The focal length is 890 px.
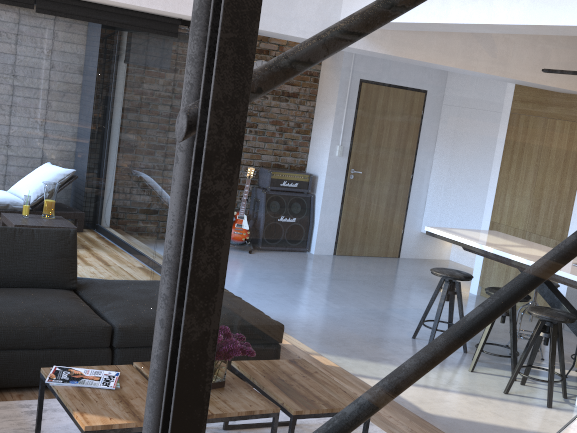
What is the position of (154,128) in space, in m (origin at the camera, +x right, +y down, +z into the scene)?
(-1.00, -0.66, 6.80)

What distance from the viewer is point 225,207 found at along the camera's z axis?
2.05 ft

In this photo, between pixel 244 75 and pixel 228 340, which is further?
pixel 228 340

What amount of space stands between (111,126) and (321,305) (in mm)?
6238

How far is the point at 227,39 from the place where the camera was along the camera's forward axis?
1.97 feet

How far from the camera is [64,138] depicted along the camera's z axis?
668 centimetres

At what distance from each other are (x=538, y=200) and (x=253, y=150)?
286 millimetres

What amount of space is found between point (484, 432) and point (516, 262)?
16 centimetres

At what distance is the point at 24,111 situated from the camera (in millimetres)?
6592

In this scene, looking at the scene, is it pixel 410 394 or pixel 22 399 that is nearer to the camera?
pixel 410 394

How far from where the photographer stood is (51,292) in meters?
5.02

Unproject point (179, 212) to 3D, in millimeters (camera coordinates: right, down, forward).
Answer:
(-79, -3, 654)

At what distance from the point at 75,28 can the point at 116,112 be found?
65 centimetres

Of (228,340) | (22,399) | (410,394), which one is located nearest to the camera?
(228,340)

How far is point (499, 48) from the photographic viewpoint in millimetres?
719

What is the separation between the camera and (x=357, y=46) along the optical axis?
66cm

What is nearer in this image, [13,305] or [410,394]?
[410,394]

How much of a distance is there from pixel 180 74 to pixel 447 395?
6.20 metres

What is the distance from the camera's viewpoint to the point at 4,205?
6.67 m

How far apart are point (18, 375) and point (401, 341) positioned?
4.03 metres

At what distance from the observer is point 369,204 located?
69cm

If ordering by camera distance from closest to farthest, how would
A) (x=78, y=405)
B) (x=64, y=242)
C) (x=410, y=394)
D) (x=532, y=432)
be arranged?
1. (x=410, y=394)
2. (x=532, y=432)
3. (x=78, y=405)
4. (x=64, y=242)

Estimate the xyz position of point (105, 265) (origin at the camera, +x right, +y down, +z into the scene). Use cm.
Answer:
(-140, 38, 689)
